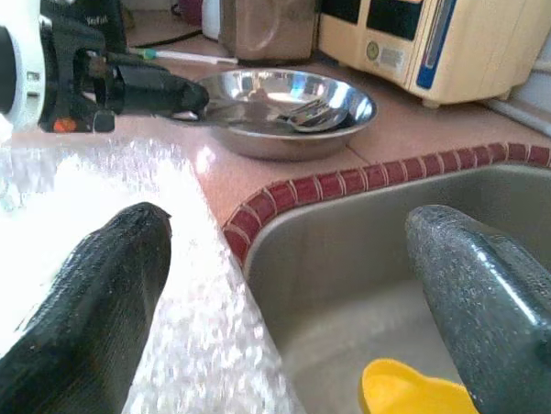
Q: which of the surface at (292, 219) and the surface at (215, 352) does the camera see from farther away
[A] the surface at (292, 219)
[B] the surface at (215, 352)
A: A
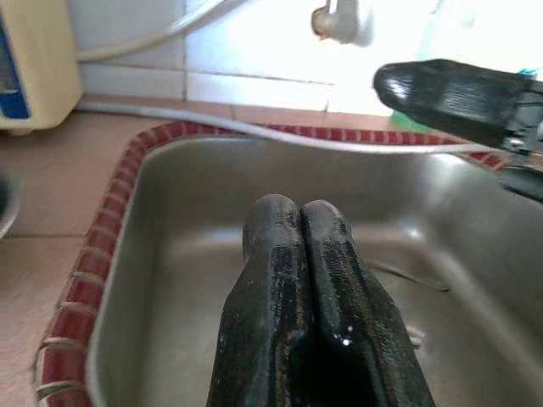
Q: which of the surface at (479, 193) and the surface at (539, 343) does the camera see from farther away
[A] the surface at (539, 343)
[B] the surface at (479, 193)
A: B
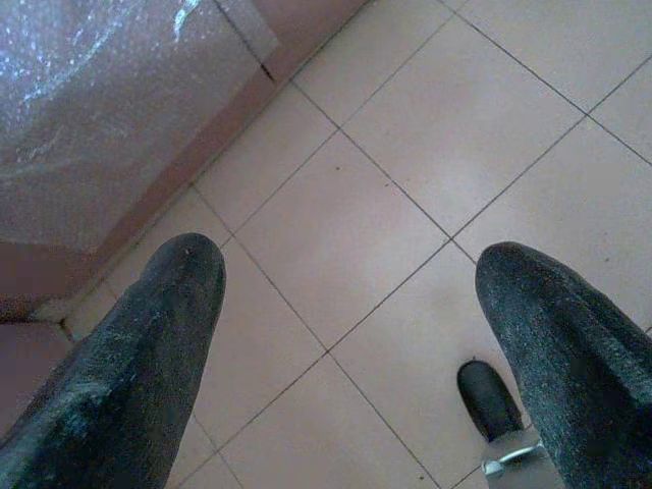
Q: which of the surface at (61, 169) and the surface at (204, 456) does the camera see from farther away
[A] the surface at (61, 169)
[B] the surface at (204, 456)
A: B
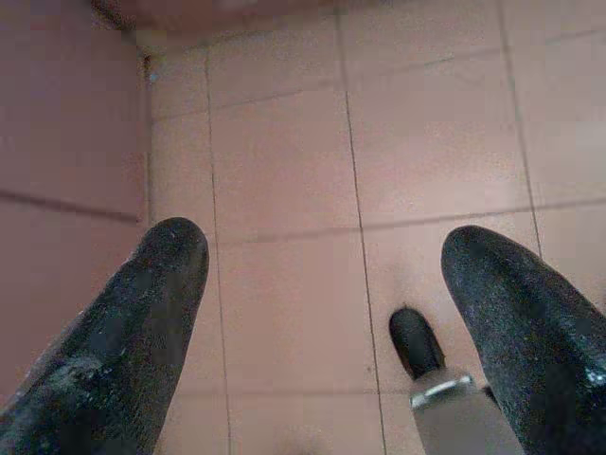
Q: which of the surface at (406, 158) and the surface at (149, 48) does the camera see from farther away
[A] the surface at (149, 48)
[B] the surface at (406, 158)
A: A
